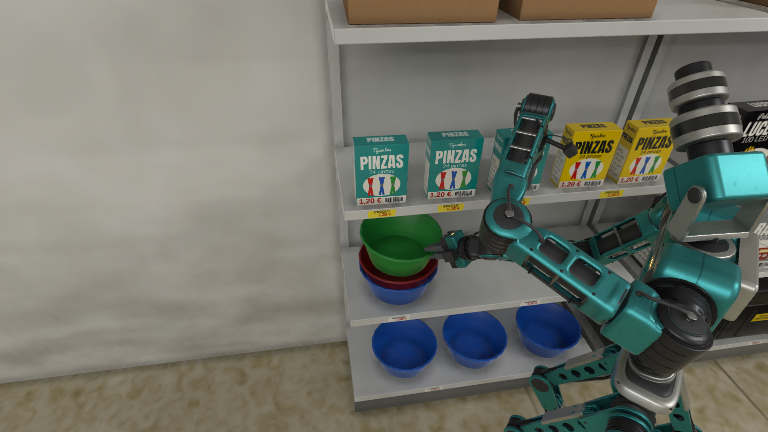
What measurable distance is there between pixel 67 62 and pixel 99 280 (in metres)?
0.799

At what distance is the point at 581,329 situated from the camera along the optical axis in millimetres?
1852

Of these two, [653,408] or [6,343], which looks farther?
[6,343]

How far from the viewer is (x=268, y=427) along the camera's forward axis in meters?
1.637

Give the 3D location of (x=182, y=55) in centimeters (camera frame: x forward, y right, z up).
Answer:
(113.4, -54.3, 43.3)

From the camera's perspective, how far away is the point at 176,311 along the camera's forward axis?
66.41 inches

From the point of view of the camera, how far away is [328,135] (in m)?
1.339

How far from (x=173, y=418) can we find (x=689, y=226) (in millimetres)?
1825

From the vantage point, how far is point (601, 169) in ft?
3.698

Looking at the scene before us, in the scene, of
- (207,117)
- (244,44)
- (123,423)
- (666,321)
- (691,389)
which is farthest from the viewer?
(691,389)

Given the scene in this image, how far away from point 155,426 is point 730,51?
2.443 metres

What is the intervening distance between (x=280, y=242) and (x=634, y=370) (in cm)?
115.8

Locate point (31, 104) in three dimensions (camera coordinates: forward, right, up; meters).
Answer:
(1.147, -0.961, 0.304)

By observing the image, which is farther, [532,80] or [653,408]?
[532,80]

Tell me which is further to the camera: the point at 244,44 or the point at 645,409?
the point at 244,44

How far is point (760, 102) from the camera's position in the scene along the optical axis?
3.739ft

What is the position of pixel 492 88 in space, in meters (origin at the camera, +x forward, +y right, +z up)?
(1.315, 0.339, 0.398)

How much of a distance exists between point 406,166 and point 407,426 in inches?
44.54

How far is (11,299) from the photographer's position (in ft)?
4.999

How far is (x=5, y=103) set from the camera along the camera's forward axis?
1136 mm

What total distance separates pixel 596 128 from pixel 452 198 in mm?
401

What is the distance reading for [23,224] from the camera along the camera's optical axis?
4.447ft

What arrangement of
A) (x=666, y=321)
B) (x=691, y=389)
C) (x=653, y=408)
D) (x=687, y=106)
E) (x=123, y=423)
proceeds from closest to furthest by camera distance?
(x=666, y=321) < (x=687, y=106) < (x=653, y=408) < (x=123, y=423) < (x=691, y=389)
